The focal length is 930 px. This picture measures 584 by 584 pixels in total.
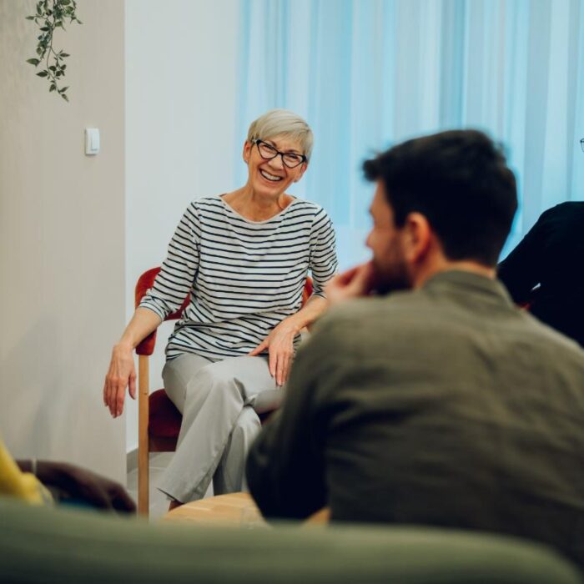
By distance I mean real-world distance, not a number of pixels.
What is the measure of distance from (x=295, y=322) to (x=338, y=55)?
1739 mm

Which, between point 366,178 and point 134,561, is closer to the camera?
point 134,561

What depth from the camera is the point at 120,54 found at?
9.86ft

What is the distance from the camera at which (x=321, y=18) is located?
3998 millimetres

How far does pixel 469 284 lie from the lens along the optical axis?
1.13 m

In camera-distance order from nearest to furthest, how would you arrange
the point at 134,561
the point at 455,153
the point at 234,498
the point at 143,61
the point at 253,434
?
the point at 134,561
the point at 455,153
the point at 234,498
the point at 253,434
the point at 143,61

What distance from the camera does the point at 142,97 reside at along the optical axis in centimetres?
352

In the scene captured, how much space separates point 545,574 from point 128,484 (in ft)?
9.90

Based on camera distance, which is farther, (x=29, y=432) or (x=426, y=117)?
(x=426, y=117)

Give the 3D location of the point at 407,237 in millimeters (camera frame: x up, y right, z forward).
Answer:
(70, 148, 1192)

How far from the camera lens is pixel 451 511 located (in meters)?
1.00

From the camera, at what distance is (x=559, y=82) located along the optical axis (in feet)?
12.0

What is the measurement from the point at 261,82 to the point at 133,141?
2.94ft

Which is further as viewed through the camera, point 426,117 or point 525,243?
point 426,117

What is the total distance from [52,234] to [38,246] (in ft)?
0.22

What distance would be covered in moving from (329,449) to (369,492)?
74 millimetres

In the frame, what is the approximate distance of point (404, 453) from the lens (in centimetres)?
100

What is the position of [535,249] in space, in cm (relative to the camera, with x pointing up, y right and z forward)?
(11, 66, 254)

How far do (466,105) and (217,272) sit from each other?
63.6 inches

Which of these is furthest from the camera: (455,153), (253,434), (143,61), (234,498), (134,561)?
(143,61)

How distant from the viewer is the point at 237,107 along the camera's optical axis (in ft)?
13.7

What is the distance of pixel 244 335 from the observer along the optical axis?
2705 millimetres

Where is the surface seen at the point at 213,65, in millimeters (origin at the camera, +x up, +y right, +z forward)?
(990, -344, 4074)
